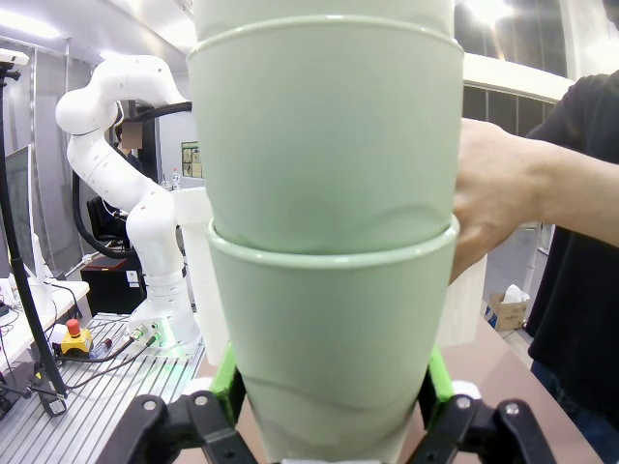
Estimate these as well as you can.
Does the camera see point (606, 196) from a shorter distance than point (54, 231)?
Answer: yes
Does the camera see point (222, 98) at a greater distance than point (278, 404)?
Answer: no
What's the range from the camera to point (291, 184)? In centimetres, please.
Answer: approx. 6.4 centimetres
Depth estimate for point (74, 50), please. In centimetres, please.
Answer: approx. 282.0 centimetres
the depth at point (89, 61)? In centimetres, please.
Answer: approx. 318.9 centimetres
